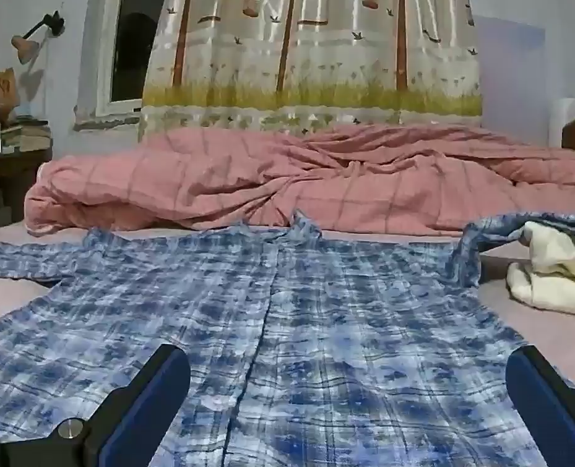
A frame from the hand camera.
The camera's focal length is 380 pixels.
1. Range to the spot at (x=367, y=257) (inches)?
25.0in
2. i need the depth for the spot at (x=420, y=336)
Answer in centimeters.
34.2cm
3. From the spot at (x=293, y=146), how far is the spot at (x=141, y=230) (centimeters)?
48.0cm
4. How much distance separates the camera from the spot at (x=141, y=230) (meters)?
0.850m
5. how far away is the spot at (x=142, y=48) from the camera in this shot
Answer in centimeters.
163.7cm
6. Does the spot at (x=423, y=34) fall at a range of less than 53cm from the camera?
No
